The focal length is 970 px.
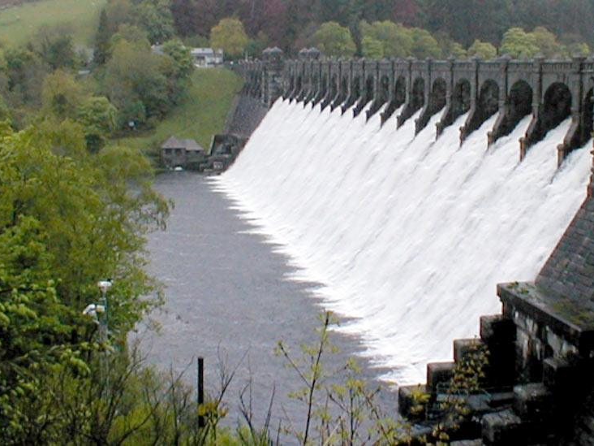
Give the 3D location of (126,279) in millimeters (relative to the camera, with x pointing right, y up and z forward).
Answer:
(-5950, -1960, 33786)

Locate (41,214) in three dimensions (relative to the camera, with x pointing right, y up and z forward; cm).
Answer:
(-786, 28, 2970)

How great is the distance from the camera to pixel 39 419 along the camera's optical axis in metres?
14.9

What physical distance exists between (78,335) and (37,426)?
15.4m

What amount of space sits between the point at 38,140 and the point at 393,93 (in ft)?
114

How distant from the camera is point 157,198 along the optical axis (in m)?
37.5

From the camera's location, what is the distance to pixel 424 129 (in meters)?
54.0

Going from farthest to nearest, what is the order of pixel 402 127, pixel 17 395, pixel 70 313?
pixel 402 127 → pixel 70 313 → pixel 17 395

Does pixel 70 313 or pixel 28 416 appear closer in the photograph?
pixel 28 416

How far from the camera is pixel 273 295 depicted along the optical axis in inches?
1720

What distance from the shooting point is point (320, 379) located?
30.9 m

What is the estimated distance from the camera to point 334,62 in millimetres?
79348

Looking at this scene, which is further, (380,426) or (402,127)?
(402,127)

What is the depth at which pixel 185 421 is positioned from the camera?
21226mm

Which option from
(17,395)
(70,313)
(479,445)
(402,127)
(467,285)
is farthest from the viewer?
(402,127)

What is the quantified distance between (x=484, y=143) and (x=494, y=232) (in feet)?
30.9

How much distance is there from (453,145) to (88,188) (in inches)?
847

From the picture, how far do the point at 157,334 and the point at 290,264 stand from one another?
1334cm

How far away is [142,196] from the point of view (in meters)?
37.4

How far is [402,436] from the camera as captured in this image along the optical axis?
1897 cm

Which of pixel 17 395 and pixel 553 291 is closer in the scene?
pixel 17 395

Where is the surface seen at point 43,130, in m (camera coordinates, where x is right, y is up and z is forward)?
(-9.02, 3.29, 34.32)

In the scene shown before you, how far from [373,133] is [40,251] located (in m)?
37.8
